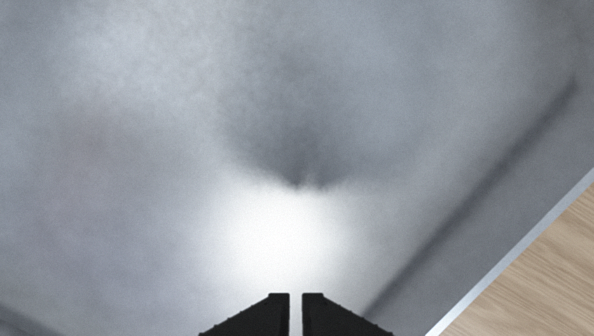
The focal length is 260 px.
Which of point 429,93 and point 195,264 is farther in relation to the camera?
point 195,264

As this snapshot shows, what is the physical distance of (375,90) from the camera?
12.3cm

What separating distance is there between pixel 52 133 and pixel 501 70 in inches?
8.71

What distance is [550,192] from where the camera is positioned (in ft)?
0.34

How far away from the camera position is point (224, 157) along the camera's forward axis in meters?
0.13

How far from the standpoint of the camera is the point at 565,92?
0.398ft

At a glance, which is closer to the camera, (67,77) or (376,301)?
(67,77)

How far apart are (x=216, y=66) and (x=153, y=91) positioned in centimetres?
3.4

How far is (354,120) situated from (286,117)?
33 mm

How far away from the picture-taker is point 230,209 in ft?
0.45

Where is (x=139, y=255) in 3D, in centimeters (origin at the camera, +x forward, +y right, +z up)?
(14.6, -9.0, -4.9)

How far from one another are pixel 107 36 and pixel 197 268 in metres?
0.13

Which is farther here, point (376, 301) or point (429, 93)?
point (376, 301)

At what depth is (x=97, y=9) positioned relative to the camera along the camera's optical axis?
4.59 inches

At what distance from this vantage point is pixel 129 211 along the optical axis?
139 millimetres

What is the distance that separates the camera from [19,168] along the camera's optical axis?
135 mm

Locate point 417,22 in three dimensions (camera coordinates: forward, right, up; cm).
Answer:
(11.5, 5.4, 6.6)
